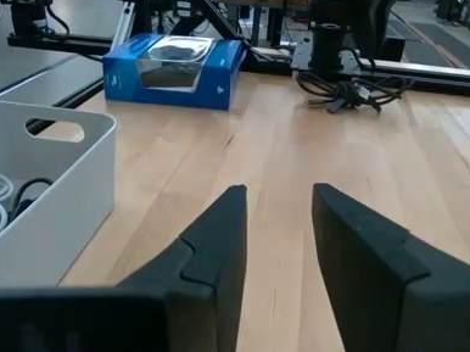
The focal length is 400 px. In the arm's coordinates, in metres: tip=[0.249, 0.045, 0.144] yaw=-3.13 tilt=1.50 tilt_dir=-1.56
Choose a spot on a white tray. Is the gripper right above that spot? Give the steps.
White tray: at (26, 258)
Going straight down, the gripper lands: below the image
Offset right in the image ~ -0.135 m
Offset up in the image ~ 0.088 m
Image right, in the arm's axes = (cos(yaw), sin(yaw)) = (cos(-3.13), sin(-3.13)) = (-1.000, -0.012)
Image up, in the arm's axes = (-sin(yaw), cos(yaw)) = (0.012, -1.000)
Move = offset right * image right + offset up * image up = -0.135 * (-1.000, -0.012) + 0.088 * (0.012, -1.000) = (0.136, -0.086) m
Target = tip + move = (0.249, 0.045) + (0.136, -0.086) = (0.385, -0.041) m
Distance to move = sqrt(0.136**2 + (-0.086)**2) = 0.161 m
Lined up (within 0.02 m)? 0.161 >= 0.02, so no
